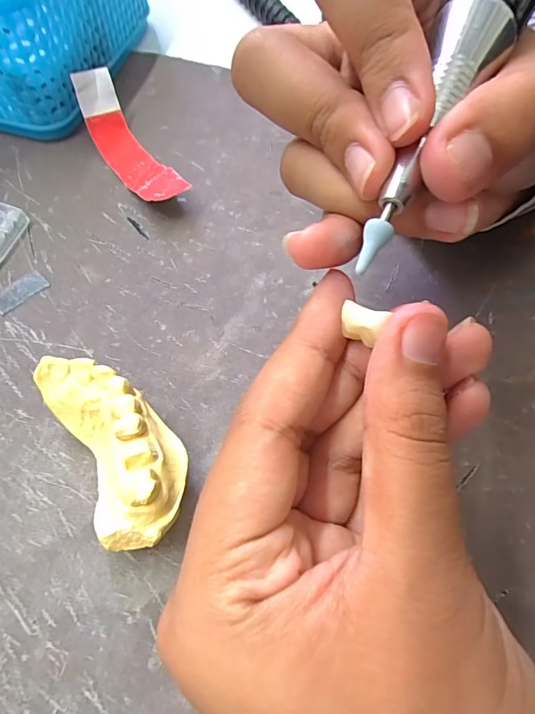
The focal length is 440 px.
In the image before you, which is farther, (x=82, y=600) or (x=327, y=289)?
(x=82, y=600)

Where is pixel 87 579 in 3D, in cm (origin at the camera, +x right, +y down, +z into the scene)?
(-5.9, 7.3, 14.5)

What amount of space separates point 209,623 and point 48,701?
0.305ft

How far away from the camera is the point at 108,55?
24.1cm

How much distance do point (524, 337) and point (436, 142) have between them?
135mm

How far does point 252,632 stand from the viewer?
0.255 feet

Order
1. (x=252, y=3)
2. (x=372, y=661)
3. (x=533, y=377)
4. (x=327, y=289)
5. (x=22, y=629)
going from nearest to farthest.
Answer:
(x=372, y=661), (x=327, y=289), (x=22, y=629), (x=533, y=377), (x=252, y=3)

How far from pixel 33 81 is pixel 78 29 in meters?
0.038

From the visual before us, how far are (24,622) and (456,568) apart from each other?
0.134m

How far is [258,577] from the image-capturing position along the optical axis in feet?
0.269

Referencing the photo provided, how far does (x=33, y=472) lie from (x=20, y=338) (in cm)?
5.7

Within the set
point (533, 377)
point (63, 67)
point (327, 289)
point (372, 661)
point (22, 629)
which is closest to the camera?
point (372, 661)

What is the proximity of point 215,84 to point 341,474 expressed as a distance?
0.791 ft

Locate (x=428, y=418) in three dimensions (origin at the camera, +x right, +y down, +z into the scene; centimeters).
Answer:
(3.2, 1.2, 8.7)

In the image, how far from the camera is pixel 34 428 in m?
0.166

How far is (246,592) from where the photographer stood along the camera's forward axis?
0.263 feet

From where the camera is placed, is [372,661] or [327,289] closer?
[372,661]

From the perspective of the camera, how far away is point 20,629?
0.138 metres

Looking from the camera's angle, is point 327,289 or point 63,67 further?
point 63,67

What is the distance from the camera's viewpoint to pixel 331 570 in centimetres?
8.8

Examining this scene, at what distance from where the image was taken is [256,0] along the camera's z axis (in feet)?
0.907

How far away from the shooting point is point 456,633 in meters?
0.075

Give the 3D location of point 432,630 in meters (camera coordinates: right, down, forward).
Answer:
(0.028, 0.046, 0.075)
